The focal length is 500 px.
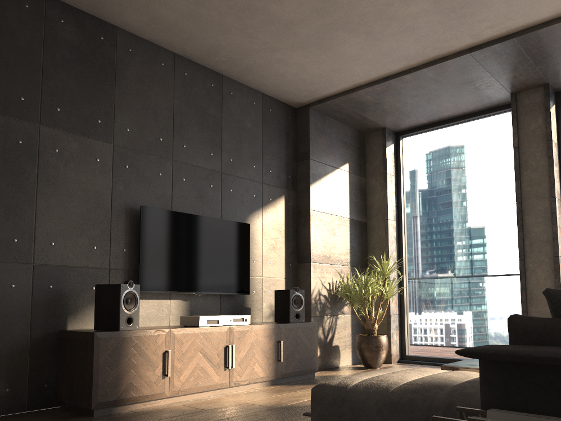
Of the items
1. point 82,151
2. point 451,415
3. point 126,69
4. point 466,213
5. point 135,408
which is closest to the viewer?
point 451,415

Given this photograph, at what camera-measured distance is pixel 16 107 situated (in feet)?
11.8

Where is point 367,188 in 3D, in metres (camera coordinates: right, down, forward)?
(1.15, -0.29, 6.61)

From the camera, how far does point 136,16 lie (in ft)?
13.7

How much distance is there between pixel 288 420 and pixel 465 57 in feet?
11.9

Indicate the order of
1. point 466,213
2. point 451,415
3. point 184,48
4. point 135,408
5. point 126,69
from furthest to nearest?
point 466,213
point 184,48
point 126,69
point 135,408
point 451,415

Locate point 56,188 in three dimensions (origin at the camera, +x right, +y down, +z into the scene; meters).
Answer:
(-1.66, -0.16, 3.72)

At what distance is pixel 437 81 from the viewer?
5.24m

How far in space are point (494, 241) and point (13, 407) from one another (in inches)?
196

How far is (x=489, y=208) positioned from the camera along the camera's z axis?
18.9 ft

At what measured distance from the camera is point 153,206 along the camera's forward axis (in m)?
4.33

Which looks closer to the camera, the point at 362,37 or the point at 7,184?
the point at 7,184

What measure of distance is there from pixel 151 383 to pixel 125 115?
220 cm

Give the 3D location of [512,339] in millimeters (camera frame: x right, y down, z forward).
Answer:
(855, 475, 1789)

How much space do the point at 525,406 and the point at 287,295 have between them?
324 centimetres

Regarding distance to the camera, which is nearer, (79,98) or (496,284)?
(79,98)

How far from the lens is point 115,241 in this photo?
401cm

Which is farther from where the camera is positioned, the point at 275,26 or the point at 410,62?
the point at 410,62

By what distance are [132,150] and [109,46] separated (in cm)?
86

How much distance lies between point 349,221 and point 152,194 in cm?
275

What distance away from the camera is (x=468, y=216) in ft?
19.4

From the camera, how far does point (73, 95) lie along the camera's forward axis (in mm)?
3930

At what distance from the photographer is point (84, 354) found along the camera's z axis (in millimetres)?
3273
